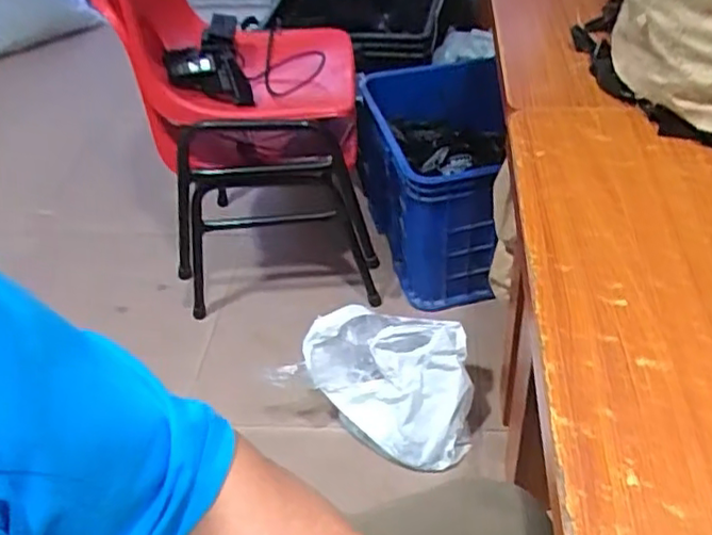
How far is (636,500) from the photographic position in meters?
0.374

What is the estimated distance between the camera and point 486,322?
4.146 ft

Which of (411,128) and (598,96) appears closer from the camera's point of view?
(598,96)

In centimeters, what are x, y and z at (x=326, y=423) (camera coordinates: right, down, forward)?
(-5.0, 26.5, 116.7)

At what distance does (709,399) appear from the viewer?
42.3 centimetres

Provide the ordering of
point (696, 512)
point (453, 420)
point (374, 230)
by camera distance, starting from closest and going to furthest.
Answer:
point (696, 512) < point (453, 420) < point (374, 230)

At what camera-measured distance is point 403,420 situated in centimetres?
106.0

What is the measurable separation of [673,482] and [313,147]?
0.874 m

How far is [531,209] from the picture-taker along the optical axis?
583mm

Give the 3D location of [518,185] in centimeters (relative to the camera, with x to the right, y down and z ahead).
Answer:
(14.7, -7.3, 60.7)

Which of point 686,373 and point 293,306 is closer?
point 686,373

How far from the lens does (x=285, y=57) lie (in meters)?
1.317

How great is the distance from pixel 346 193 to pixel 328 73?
10.38 inches

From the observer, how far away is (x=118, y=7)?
97.4 cm

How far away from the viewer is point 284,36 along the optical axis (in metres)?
1.319

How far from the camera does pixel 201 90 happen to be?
113.3 cm

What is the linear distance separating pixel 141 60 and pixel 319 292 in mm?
561

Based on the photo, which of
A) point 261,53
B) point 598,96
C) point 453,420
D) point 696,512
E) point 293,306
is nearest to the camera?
point 696,512

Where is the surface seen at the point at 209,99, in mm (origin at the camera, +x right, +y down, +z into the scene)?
(-238, -272, 1128)

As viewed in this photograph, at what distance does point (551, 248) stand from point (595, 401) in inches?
5.89

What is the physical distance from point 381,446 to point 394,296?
0.370 metres

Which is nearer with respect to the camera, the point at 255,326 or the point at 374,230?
the point at 255,326

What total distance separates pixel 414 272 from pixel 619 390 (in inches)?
38.66
